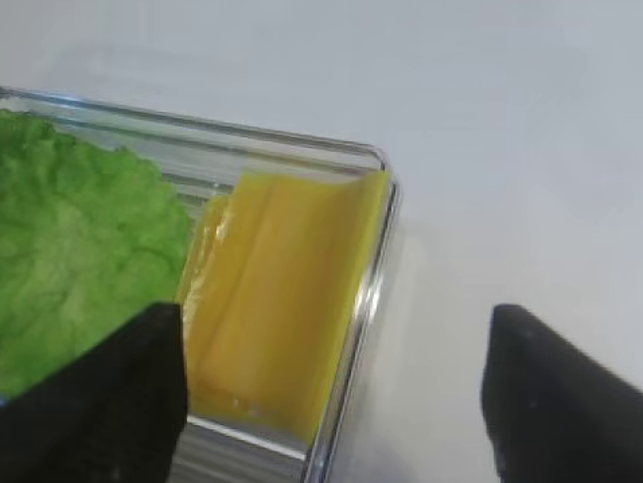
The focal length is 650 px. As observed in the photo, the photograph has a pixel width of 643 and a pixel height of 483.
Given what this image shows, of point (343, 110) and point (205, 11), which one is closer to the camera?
point (343, 110)

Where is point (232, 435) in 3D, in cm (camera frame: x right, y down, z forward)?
(-3.4, 7.5, 25.8)

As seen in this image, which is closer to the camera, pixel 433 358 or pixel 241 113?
pixel 433 358

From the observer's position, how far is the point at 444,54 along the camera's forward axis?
1.063 feet

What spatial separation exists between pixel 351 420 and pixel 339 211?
93mm

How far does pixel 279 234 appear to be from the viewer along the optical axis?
0.905 ft

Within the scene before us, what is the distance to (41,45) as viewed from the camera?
1.305 feet

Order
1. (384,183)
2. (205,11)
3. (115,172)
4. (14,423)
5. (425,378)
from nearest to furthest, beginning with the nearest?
(14,423), (384,183), (425,378), (115,172), (205,11)

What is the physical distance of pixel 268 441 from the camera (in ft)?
0.821

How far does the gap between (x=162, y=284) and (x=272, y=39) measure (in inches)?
5.85

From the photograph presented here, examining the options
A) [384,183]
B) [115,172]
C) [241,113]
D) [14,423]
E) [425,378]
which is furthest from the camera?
[241,113]

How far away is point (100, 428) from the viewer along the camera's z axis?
84 millimetres

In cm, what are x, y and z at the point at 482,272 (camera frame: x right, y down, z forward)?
(7.1, 1.4, 28.8)

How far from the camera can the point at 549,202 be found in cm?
28.9

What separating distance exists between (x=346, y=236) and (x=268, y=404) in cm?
6.9

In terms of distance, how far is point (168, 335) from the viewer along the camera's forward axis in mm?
110

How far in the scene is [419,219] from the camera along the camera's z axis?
303 millimetres

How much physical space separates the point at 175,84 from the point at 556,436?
318 mm

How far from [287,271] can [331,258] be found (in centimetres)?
2.4

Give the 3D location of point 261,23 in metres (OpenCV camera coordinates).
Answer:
(-0.033, -0.120, 0.360)

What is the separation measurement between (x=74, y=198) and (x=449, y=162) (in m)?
0.178

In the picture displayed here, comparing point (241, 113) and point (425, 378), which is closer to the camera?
point (425, 378)

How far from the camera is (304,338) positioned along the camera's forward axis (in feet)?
0.812
